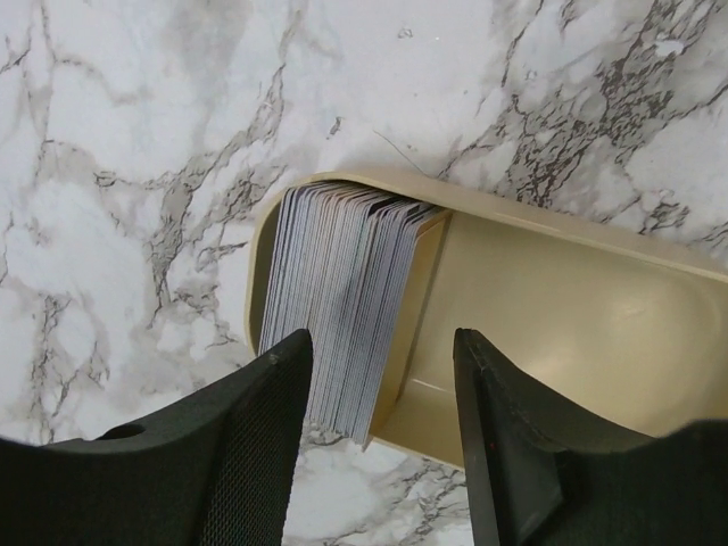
**Question:** Tell me if the spot at pixel (411,502) is farther away than the spot at pixel (580,396). Reply YES or NO.
**Answer:** YES.

**Question:** So how far away from us is the spot at pixel (191,269) in this picture? Use a full sentence.
**Answer:** The distance from the camera to the spot at pixel (191,269) is 25.7 centimeters.

**Question:** What's the front-to-back distance from the spot at pixel (420,81) to the spot at pixel (146,347), relative to the camera? Use a full sentence.
**Answer:** The range offset of the spot at pixel (146,347) beyond the spot at pixel (420,81) is 9.1 centimeters.

**Question:** Estimate the camera's range to the spot at pixel (560,149). Use a full sentence.
**Answer:** Relative to the camera, the spot at pixel (560,149) sits at a depth of 18.2 centimeters.

**Question:** Depth of the spot at pixel (524,99) from the viewer? Use a full sentence.
**Answer:** The depth of the spot at pixel (524,99) is 18.1 centimeters.

**Question:** dist the spot at pixel (560,149) to the spot at pixel (191,269)? Use a full sentence.
**Answer:** The distance separating the spot at pixel (560,149) and the spot at pixel (191,269) is roughly 18.4 centimeters.

**Question:** Estimate the true distance between the spot at pixel (411,502) and the spot at pixel (524,99). Use a full sentence.
**Answer:** The distance from the spot at pixel (411,502) to the spot at pixel (524,99) is 20.2 centimeters.

